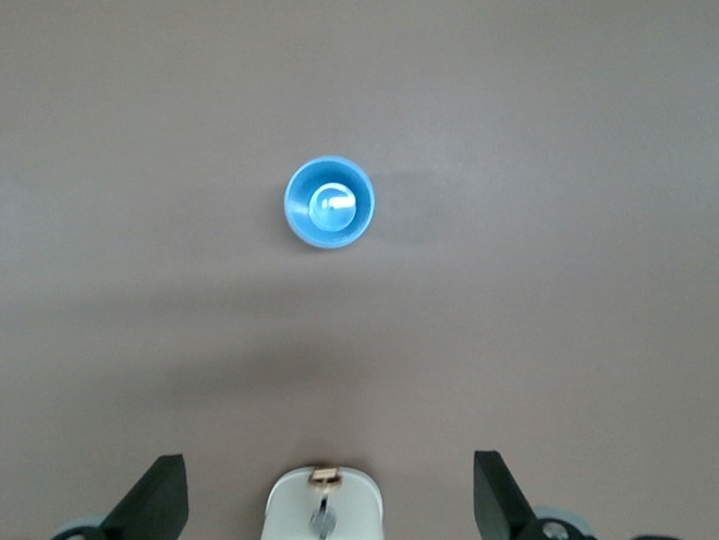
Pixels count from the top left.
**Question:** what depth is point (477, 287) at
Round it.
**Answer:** Roughly 57 cm.

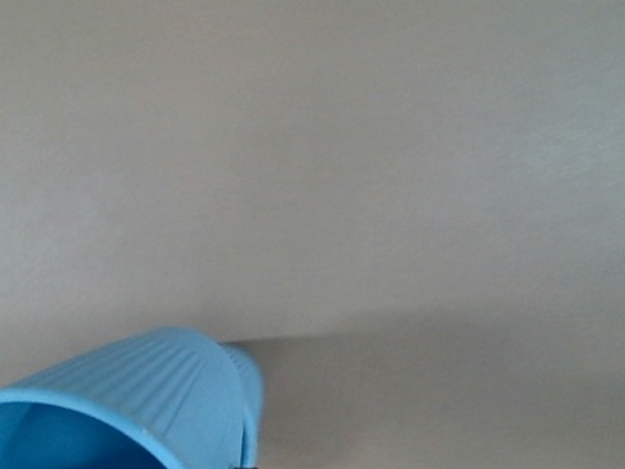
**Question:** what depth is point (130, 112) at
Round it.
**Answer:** Roughly 37 cm.

